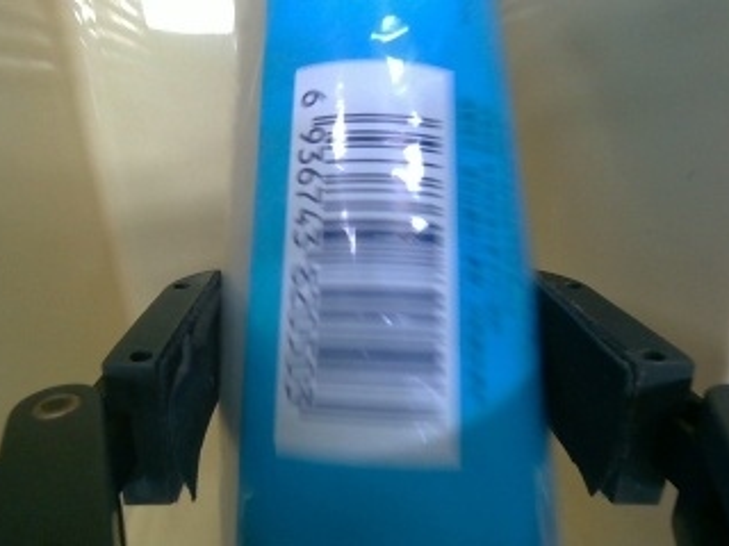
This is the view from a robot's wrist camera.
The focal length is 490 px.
the spot at pixel (169,367) depth: 6.9 centimeters
the spot at pixel (96,440) depth: 5.7 centimeters
the spot at pixel (103,401) depth: 6.5 centimeters
